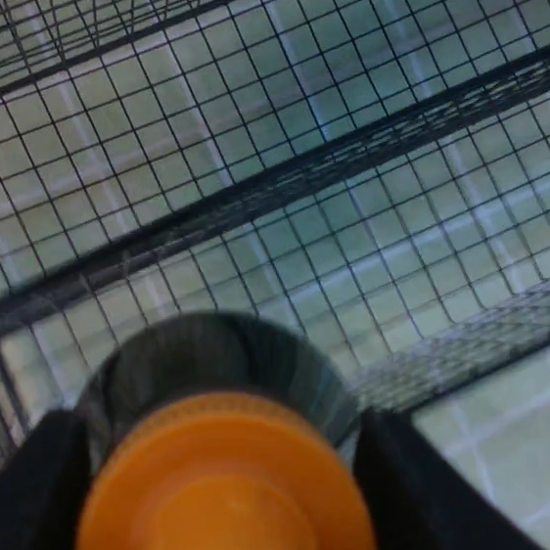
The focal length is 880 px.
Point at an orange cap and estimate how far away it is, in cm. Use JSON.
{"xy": [226, 514], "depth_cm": 8.4}
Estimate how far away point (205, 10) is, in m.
0.366
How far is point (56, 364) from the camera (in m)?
0.349
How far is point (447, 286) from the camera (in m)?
0.366
